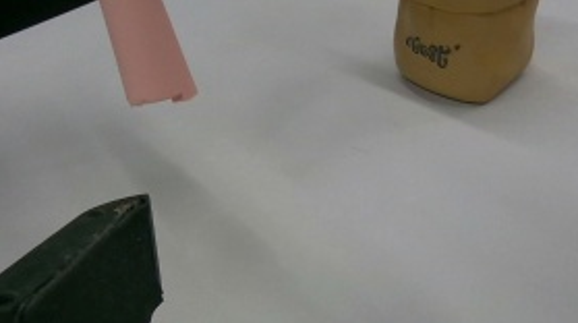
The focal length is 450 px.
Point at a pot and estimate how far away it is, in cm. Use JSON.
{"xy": [467, 25], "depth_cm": 23.8}
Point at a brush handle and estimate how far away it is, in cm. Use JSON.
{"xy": [139, 25], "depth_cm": 18.4}
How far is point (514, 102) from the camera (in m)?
0.267
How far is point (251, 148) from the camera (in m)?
0.277
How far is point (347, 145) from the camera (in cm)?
26.3
